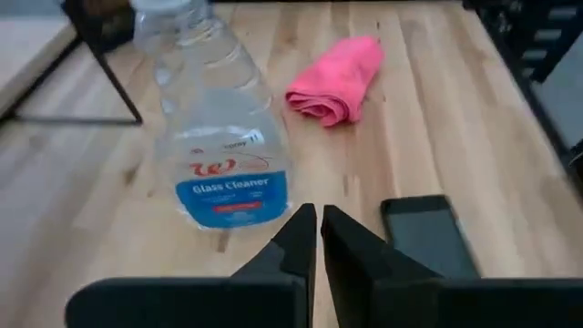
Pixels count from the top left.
[INFO] the cloth seen at [336, 77] width across: 3 in.
[INFO] depth at the cloth seen at [336, 77]: 16 in.
